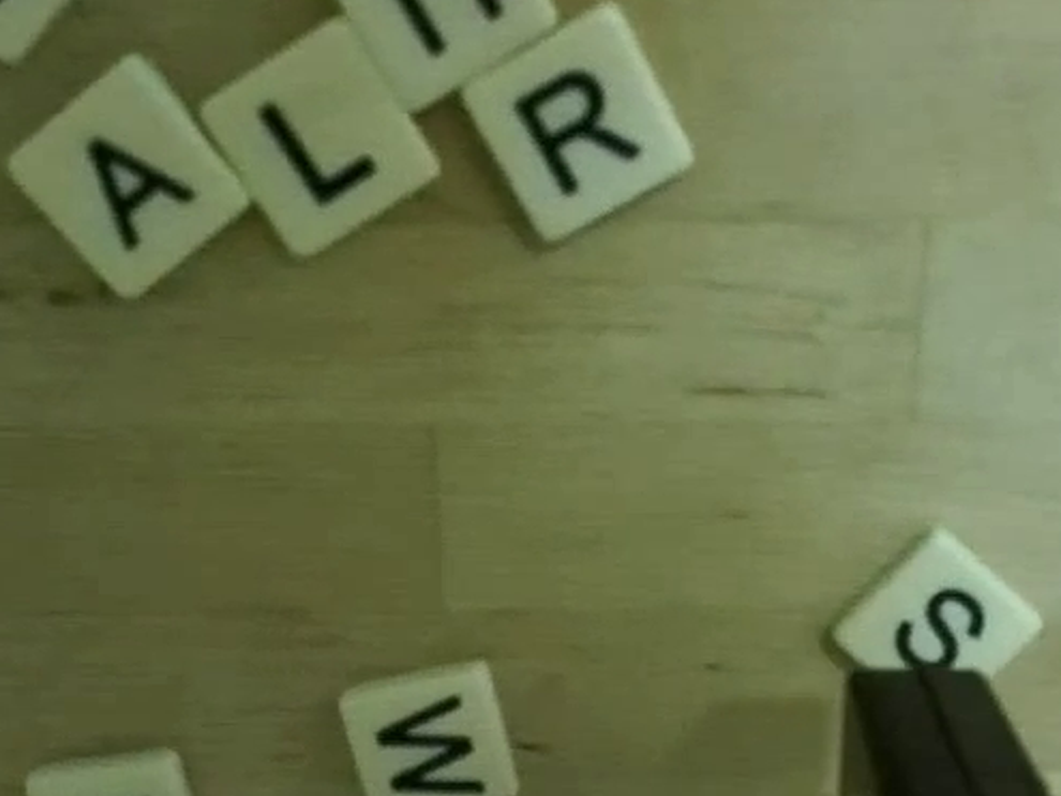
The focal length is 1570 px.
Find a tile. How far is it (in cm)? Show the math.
Position in the image: (322, 142)
Opposite edges: (268, 63), (373, 220)
Apparent size = √((373 − 268)² + (220 − 63)²) = 189 px
Real size ≈ 1.9 cm
Depth = focal length × real size / apparent size = 1570 × 1.9 / 189 = 15.8 cm
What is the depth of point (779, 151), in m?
0.171
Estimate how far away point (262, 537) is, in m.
0.187
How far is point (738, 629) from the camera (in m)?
0.194
